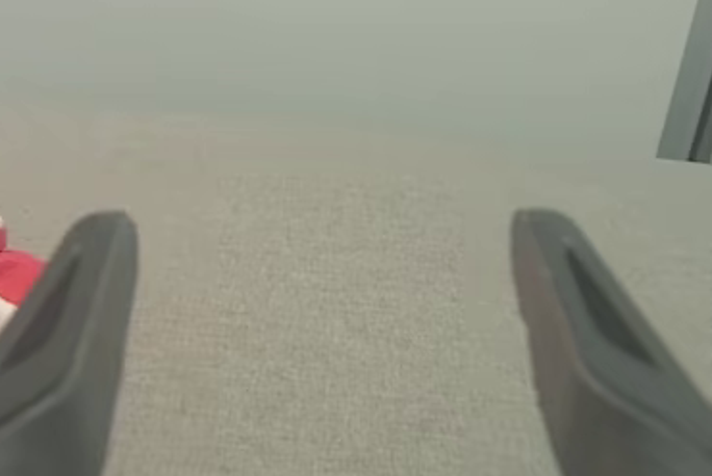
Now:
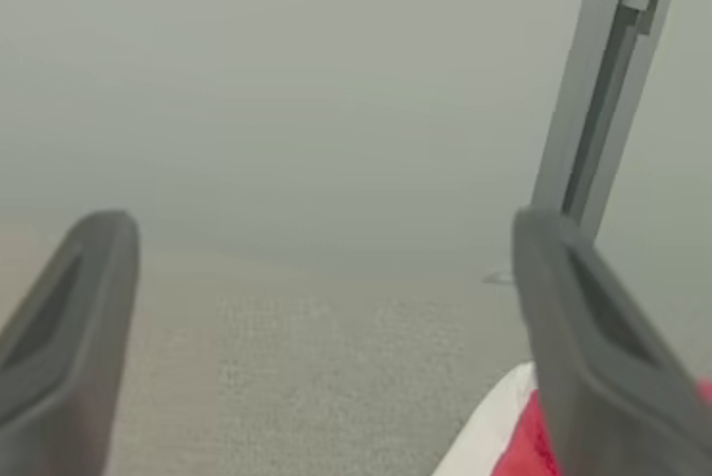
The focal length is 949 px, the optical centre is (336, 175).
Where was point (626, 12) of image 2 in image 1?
out of view
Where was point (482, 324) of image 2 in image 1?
[642, 186]
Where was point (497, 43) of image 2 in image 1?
out of view
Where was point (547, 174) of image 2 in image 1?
[690, 58]
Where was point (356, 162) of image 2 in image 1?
[494, 52]
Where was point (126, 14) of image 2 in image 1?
out of view
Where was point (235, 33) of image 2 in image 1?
out of view
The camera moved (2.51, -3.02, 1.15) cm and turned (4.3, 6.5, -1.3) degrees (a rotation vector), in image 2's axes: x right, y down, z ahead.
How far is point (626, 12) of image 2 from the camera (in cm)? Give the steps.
In image 1: out of view, so can't triangulate
Estimated depth ≈ 77.0 cm
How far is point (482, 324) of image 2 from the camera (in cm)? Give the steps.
In image 1: (642, 186)
Lens distortion: small
Corrected for the turn = (642, 186) rotated by (-4.3, -6.5, 1.3) degrees = (527, 262)
Disparity in y = 262 - 324 = -62 px
Pixels from centre = 262 - 175 = 87 px
Depth = (focal length · move down - pixels from centre · move ahead) / disparity = (949 · (-3.02) - 87 · 1.15) / (-62) = (-2865.98 - 100.05) / (-62) = -2966.03 / (-62) = 47.8 cm
